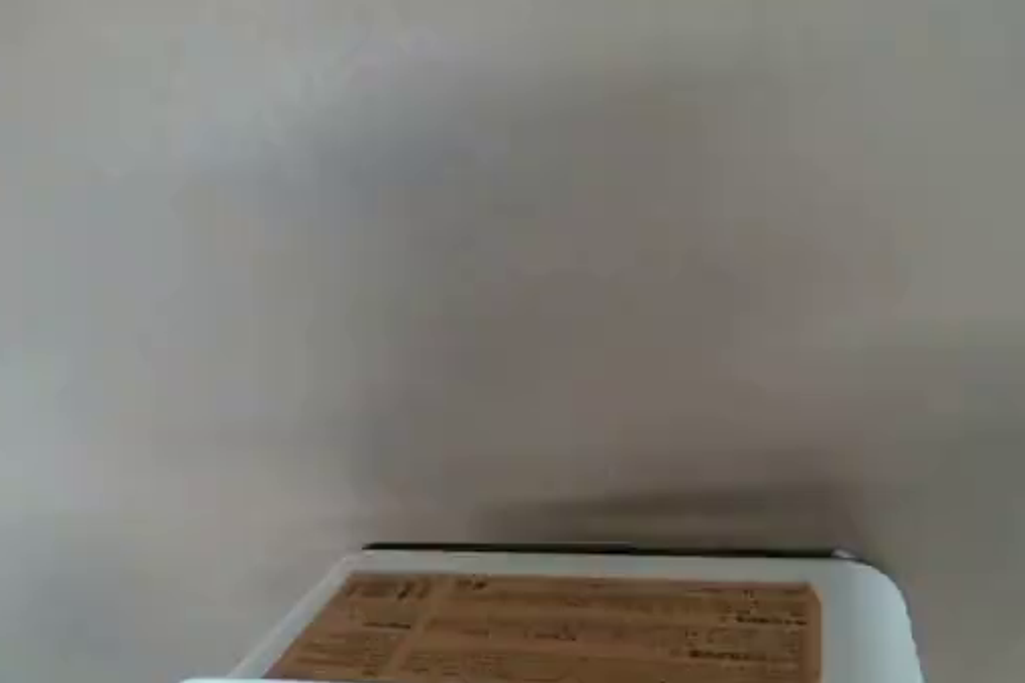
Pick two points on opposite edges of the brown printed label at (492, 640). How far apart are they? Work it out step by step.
True size ≈ 14.7 cm
Opposite edges: (307, 629), (819, 661)
Size in pixels = √((819 - 307)² + (661 - 629)²) = 513 px
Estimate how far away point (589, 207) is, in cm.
21.6
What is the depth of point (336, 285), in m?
0.25
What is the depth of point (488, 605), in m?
0.24
